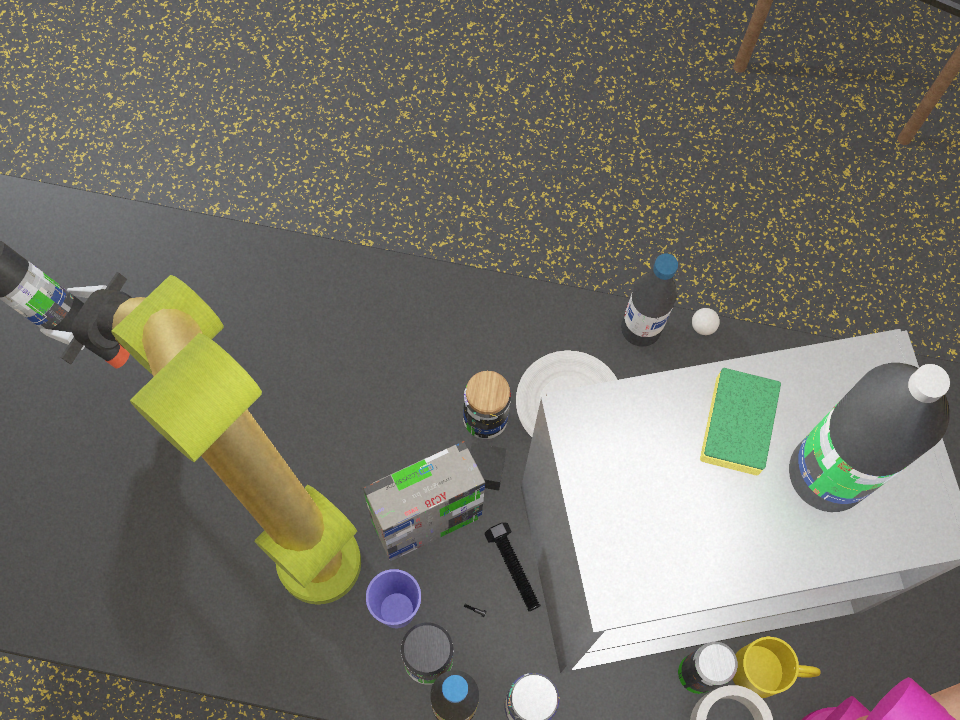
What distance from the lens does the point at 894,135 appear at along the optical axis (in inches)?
106.44

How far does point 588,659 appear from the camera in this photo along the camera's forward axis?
1701mm

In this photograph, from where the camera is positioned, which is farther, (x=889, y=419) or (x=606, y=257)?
(x=606, y=257)

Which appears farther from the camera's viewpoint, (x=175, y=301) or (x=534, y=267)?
(x=534, y=267)

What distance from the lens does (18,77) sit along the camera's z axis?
106.39 inches

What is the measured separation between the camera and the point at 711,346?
1869 mm

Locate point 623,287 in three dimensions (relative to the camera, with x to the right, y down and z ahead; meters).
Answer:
(0.290, -0.146, 2.572)

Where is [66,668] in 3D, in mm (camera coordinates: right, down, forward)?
(-746, 557, 2298)

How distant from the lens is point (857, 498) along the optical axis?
130.4 cm

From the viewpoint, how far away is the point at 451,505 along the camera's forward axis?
5.291 ft

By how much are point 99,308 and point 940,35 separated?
2027 millimetres

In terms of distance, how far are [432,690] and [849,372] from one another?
626 mm

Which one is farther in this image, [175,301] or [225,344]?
[225,344]

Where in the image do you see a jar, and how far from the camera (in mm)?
(532, 698), 1566 mm

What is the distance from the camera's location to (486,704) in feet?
5.550

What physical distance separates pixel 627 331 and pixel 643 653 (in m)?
0.456

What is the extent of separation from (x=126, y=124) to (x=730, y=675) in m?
1.755

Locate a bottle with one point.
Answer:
(871, 435)

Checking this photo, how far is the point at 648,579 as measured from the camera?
1.333m
